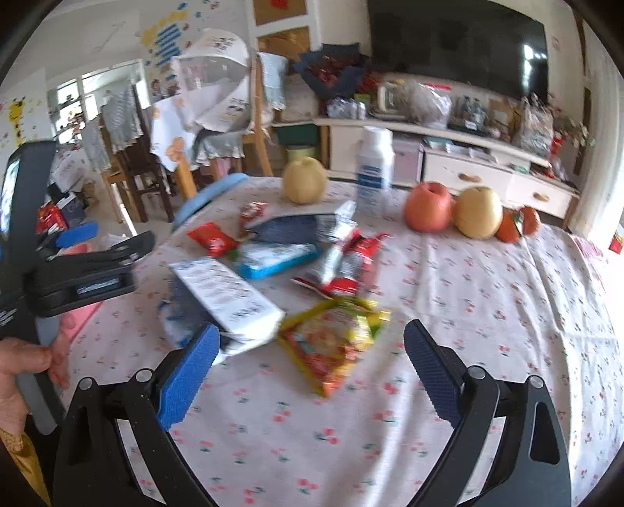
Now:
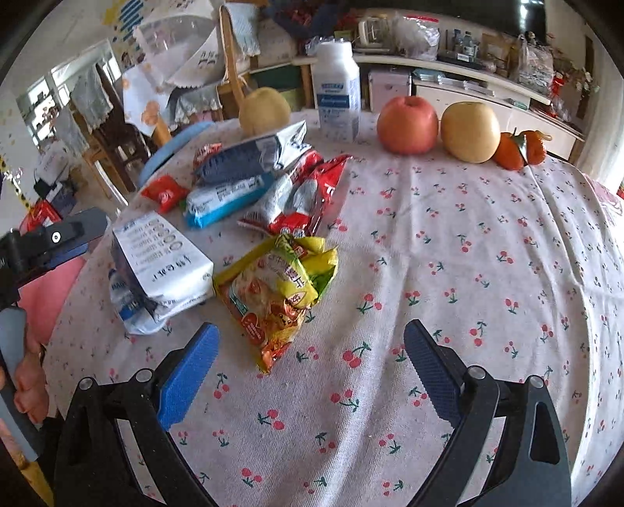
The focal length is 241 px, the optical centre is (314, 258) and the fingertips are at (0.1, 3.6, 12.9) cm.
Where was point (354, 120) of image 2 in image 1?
[384, 199]
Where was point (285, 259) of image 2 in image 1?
[351, 315]
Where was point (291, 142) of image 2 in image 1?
[344, 220]
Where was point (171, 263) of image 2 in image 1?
[244, 307]
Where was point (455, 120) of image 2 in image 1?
[466, 204]
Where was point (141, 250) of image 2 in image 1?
[210, 291]
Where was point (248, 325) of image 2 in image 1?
[316, 362]
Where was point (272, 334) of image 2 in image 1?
[334, 369]
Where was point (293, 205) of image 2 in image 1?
[341, 271]
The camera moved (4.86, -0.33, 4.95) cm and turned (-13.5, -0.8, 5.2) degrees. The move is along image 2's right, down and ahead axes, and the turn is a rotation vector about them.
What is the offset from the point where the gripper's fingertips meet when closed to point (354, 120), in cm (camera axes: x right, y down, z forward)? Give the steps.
Same point in image 1: (384, 199)
Lens distortion: noticeable, but triangulation still works here
Without the rotation = (384, 199) rotated by (13.5, 0.8, -5.2) degrees = (386, 126)
Disparity in x = 386 - 354 = 32 px
Pixels from centre = 386 - 314 = 72 px
Depth = (focal length * move right - pixels from centre * move ahead) / disparity = (241 * 4.86 - 72 * 4.95) / 32 = (1171.26 - 356.4) / 32 = 814.86 / 32 = 25.5 cm
Right of the camera: about 4.9 cm
Down from the camera: about -16.8 cm
From the fingertips = (right, down, depth) - fingertips = (4.9, -16.8, 25.5) - (0.1, 3.6, 12.9) = (4.8, -20.4, 12.6) cm
Between the fingers? no
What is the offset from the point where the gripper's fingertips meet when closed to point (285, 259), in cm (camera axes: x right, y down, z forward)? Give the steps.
Same point in image 1: (351, 315)
Lens distortion: small
Without the rotation = (351, 315) rotated by (13.5, 0.8, -5.2) degrees = (356, 254)
Disparity in x = 356 - 285 = 71 px
Pixels from centre = 356 - 314 = 42 px
Depth = (focal length * move right - pixels from centre * move ahead) / disparity = (241 * 4.86 - 42 * 4.95) / 71 = (1171.26 - 207.9) / 71 = 963.36 / 71 = 13.6 cm
Right of the camera = (x - centre x) * depth / focal length = (285 - 314) * 13.6 / 241 = -1.6 cm
Down from the camera = (y - centre y) * depth / focal length = (259 - 258) * 13.6 / 241 = 0.1 cm
From the fingertips = (right, down, depth) - fingertips = (-1.6, 0.1, 13.6) - (0.1, 3.6, 12.9) = (-1.7, -3.5, 0.7) cm
Between the fingers? no
